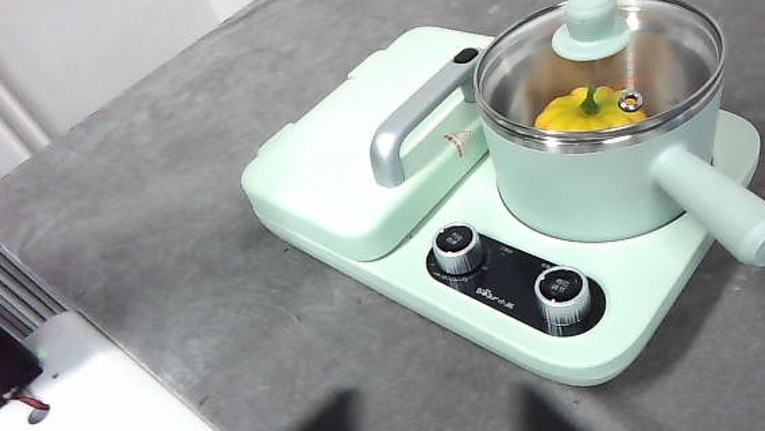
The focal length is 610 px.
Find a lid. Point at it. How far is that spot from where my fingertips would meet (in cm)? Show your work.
Where the fingertips would meet: at (437, 406), depth ≈ 12.3 cm
Lid: at (648, 46), depth ≈ 40.3 cm
Ahead = object depth - fingertip depth = 40.3 - 12.3 = 28.0 cm
Right of the fingertips ≈ 14.1 cm
Down from the fingertips ≈ -17.0 cm
Straight-line distance = √(ahead² + right² + down²) = √(28.0² + 14.1² + (-17.0)²) = 35.7 cm
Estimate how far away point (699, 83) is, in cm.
37.7
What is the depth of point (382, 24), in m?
0.813
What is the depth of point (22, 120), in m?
1.344
